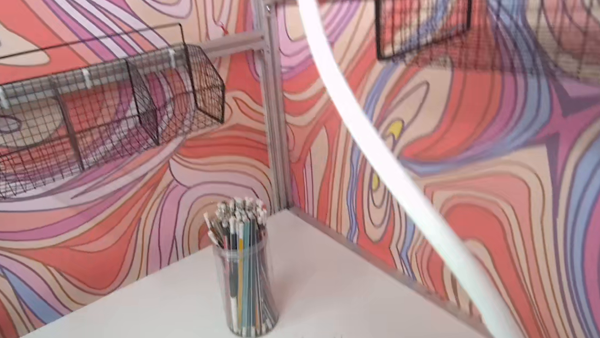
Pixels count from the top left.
Query: For a two-finger grasp, how wide is the pencil cup?
A) 9 in B) 3 in C) 5 in
Result: B
Query: What distance is the pencil cup from the camera at?
A) 86 in B) 42 in C) 177 in D) 20 in
Result: D
